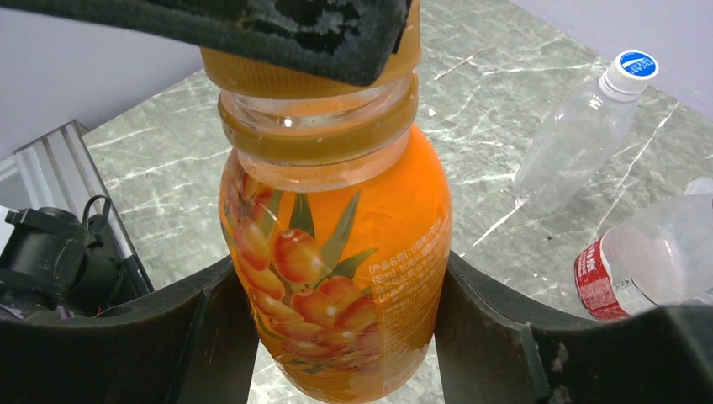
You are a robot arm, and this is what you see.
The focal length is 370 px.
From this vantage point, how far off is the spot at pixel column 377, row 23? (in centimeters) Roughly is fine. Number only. 5
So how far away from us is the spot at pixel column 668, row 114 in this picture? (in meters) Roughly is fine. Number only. 0.50
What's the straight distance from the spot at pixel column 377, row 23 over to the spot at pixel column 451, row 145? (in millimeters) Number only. 474
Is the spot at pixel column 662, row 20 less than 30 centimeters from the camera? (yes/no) No
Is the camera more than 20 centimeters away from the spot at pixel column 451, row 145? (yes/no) Yes
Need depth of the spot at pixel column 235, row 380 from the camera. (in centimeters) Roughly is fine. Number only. 11
